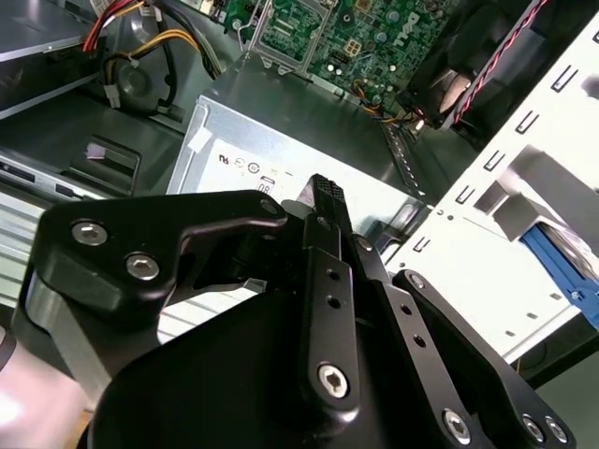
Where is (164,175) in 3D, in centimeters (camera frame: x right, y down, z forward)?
(-10.5, -3.7, 28.9)

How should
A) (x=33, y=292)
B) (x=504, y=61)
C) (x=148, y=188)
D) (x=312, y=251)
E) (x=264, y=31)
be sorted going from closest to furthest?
1. (x=33, y=292)
2. (x=312, y=251)
3. (x=504, y=61)
4. (x=148, y=188)
5. (x=264, y=31)

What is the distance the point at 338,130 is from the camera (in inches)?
9.86

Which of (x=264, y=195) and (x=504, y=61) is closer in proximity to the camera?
(x=264, y=195)

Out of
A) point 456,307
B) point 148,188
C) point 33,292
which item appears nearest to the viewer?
point 33,292

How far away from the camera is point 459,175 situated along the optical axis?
0.192 m

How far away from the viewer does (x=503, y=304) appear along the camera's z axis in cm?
47.4

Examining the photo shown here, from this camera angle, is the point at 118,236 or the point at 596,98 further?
the point at 596,98

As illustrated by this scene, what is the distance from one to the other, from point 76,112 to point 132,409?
1.034ft

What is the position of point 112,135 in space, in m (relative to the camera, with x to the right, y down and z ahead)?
(-0.152, -0.072, 0.302)

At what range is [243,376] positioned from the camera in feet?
0.219

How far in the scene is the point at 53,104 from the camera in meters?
0.291

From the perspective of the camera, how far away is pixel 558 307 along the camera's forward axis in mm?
471

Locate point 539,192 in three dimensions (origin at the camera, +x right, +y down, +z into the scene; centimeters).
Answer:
(22.3, -2.8, 33.8)

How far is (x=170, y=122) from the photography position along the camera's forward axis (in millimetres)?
350

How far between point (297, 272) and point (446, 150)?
18.9cm

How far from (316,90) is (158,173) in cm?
14.5

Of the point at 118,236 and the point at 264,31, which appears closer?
the point at 118,236

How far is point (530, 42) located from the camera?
16.5 cm

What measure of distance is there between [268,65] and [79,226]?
24.7cm

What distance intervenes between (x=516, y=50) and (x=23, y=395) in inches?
20.29

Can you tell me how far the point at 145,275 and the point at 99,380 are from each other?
0.019 metres

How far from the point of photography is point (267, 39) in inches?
11.55
